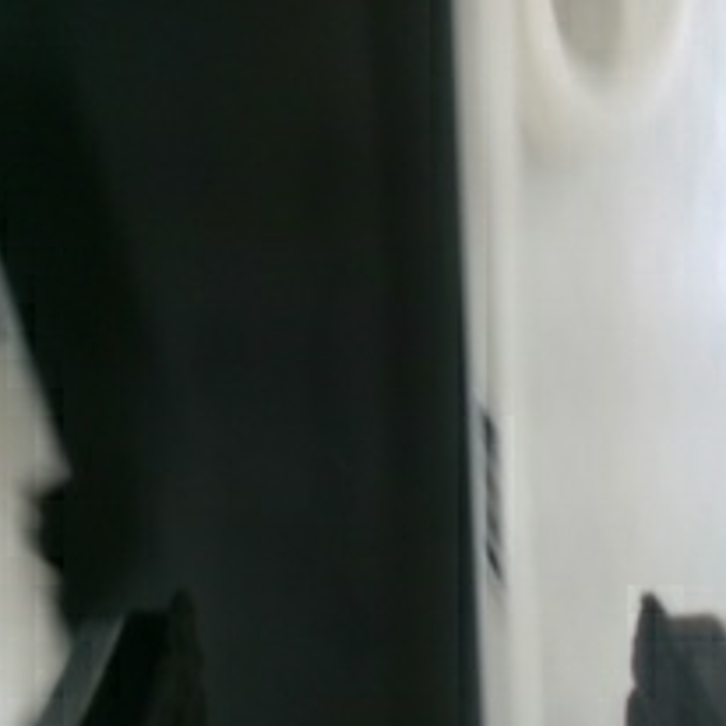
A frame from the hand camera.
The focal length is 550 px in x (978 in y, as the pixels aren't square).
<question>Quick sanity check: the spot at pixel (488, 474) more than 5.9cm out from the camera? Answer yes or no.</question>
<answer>Yes.</answer>
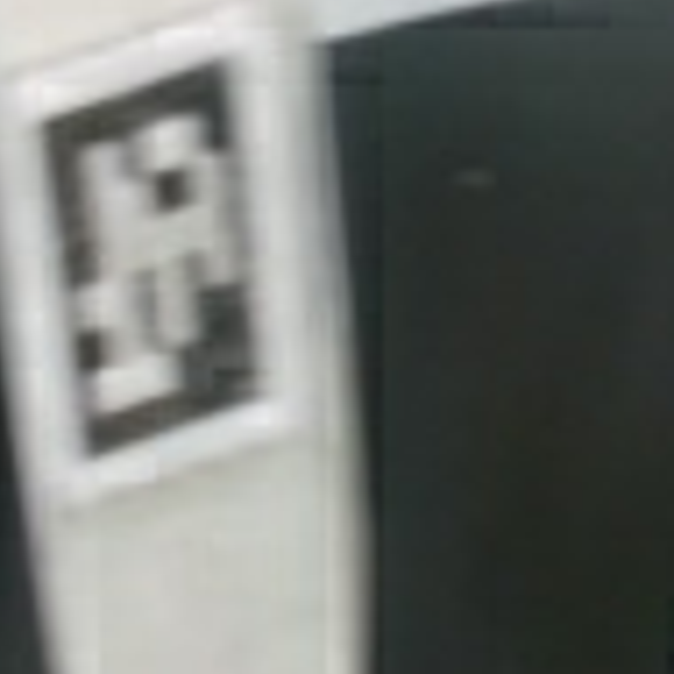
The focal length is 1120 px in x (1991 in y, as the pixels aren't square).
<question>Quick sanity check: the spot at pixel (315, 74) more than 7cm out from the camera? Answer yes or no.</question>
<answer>Yes.</answer>
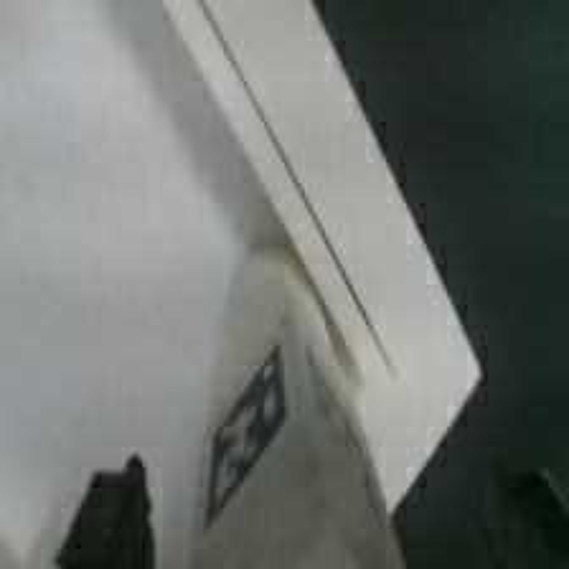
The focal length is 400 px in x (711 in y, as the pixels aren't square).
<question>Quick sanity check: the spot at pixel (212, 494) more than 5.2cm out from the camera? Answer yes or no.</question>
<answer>Yes.</answer>
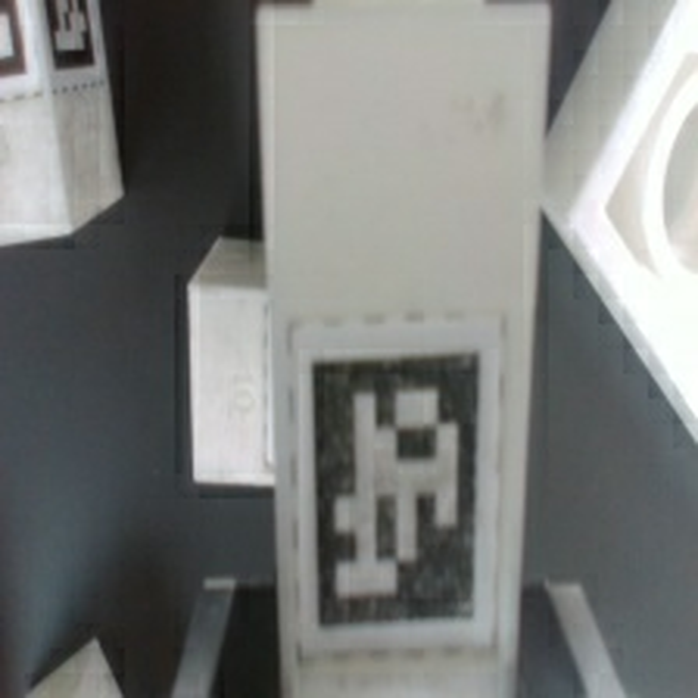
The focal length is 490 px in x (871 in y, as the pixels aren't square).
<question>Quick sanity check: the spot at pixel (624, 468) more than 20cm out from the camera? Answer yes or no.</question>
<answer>No.</answer>
